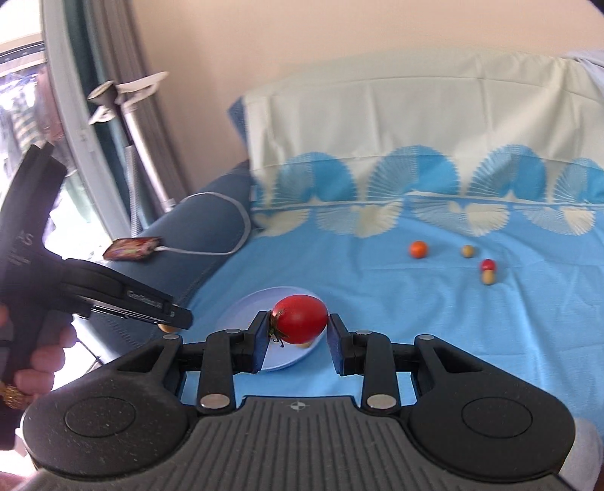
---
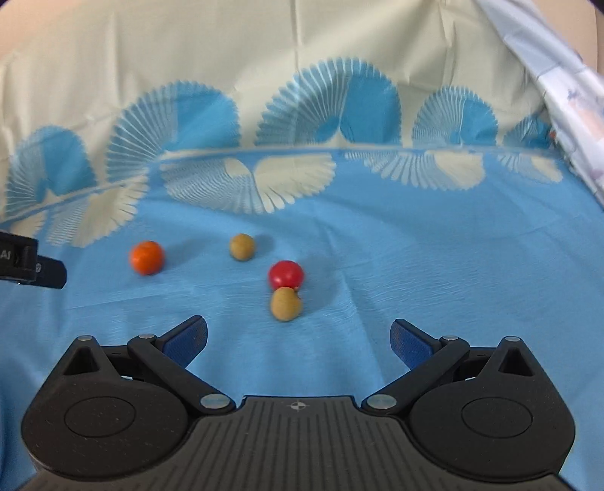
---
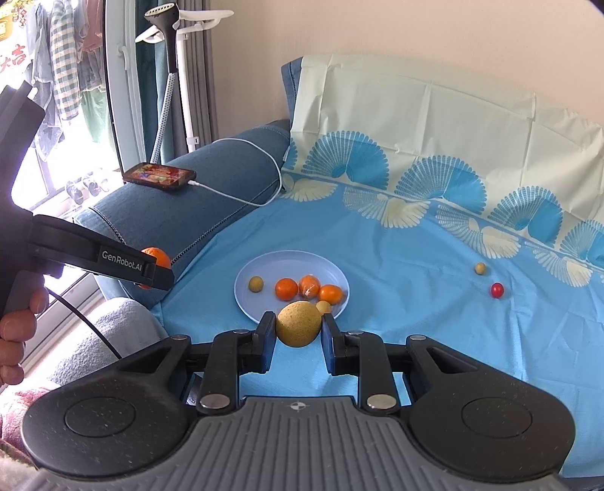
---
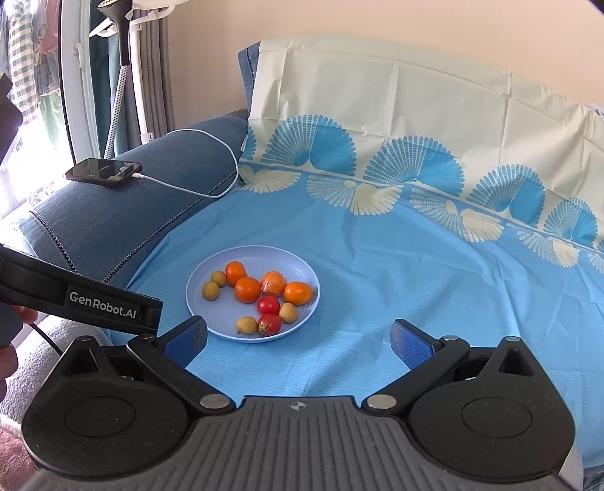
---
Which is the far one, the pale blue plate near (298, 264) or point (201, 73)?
I'd go with point (201, 73).
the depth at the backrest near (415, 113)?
About 63.6 cm from the camera.
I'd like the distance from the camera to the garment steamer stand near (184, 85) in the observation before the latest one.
Close to 82.1 cm.
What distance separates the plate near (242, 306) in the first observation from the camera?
It's 54.7 cm away.
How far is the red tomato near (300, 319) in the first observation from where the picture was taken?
Estimated at 12.7 cm.
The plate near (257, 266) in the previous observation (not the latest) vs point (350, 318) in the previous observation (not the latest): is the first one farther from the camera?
yes
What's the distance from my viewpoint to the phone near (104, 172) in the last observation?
I'd say 40.5 cm.
